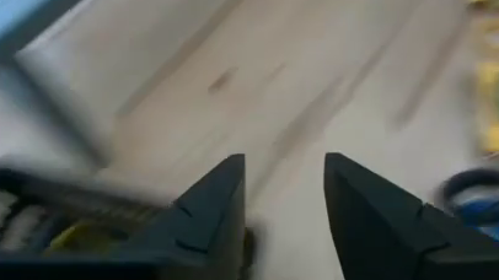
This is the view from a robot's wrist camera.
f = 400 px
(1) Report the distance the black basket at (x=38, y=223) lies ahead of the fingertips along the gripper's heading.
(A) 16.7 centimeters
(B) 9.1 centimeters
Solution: B
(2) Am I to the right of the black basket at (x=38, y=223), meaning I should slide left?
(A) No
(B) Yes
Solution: B
